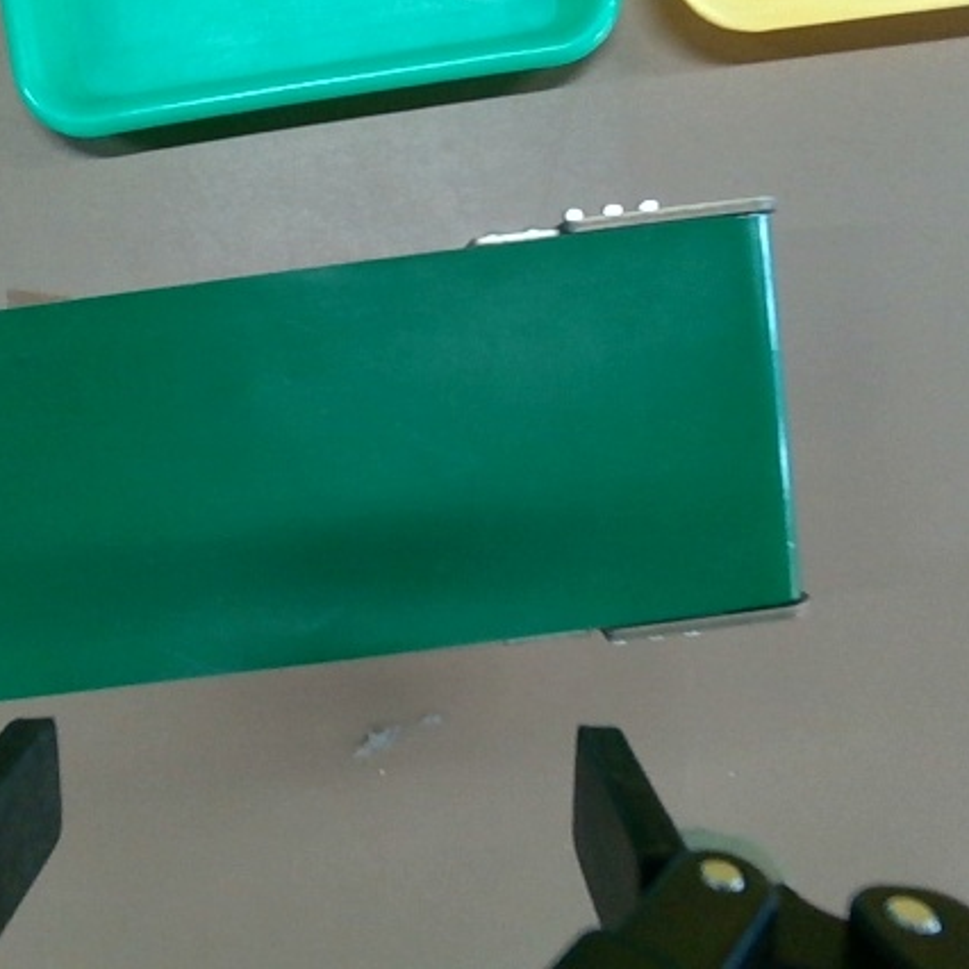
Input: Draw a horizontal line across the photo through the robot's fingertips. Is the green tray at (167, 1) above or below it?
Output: above
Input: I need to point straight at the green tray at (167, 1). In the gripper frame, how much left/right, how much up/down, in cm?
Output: 8.1 to the left / 21.9 up
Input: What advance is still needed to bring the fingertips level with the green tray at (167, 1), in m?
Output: 0.246
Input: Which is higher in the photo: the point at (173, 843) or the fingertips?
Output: the fingertips
